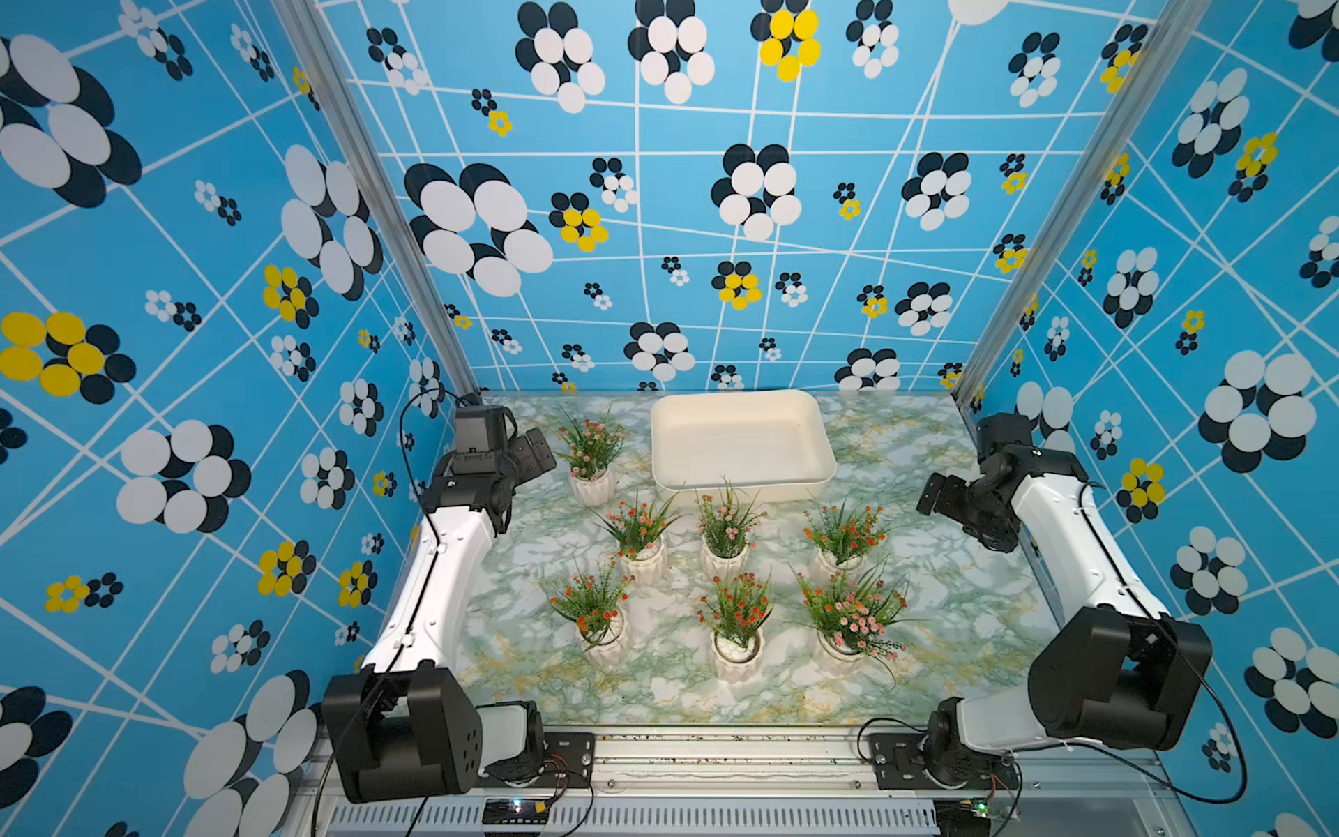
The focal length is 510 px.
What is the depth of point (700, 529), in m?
0.87
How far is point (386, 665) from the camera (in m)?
0.41
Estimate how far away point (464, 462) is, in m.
0.62
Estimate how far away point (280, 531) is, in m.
0.69
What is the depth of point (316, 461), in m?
0.77
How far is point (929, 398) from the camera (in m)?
1.22
